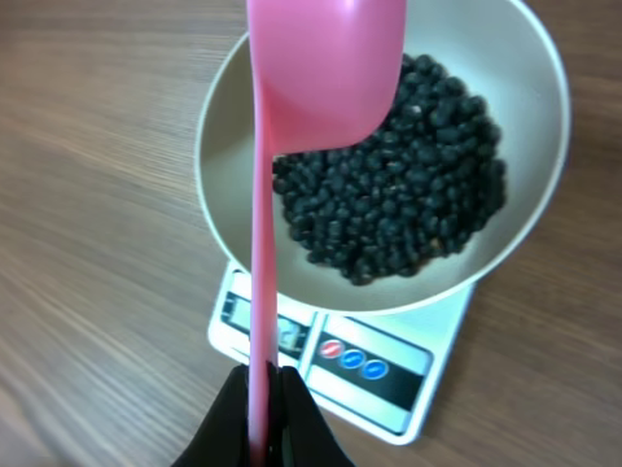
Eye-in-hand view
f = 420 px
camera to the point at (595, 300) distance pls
9.7 in.
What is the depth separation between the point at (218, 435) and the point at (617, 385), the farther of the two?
7.0 in.
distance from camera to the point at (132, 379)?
13.3 in.
